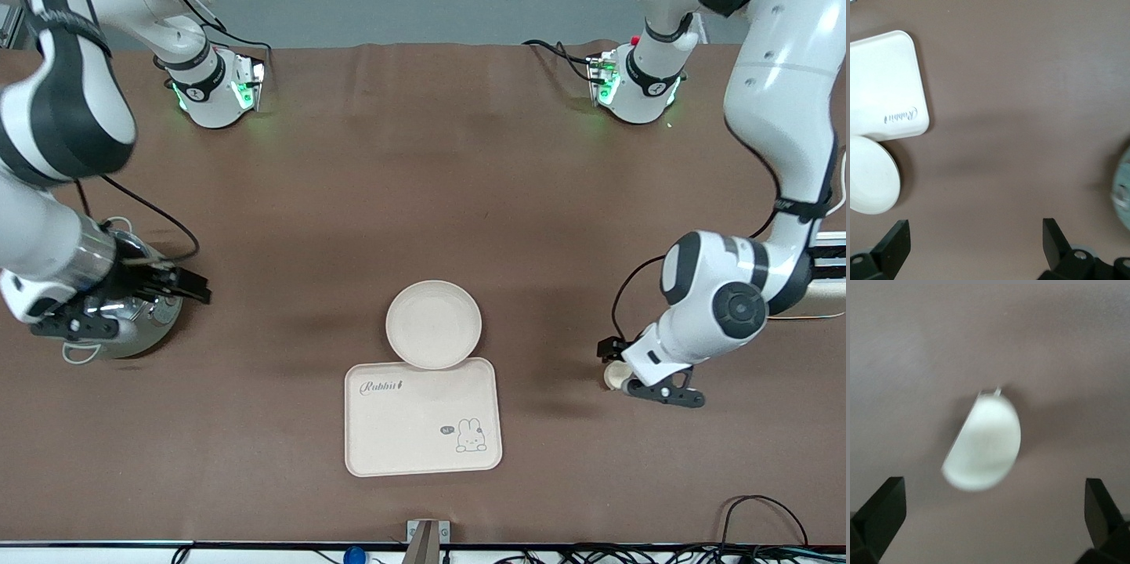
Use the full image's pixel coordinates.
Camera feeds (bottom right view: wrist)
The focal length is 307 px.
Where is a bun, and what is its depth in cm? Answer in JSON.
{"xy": [982, 442], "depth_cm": 19.1}
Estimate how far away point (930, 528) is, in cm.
23.5
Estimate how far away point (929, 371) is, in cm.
22.1
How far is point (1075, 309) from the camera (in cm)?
21.9
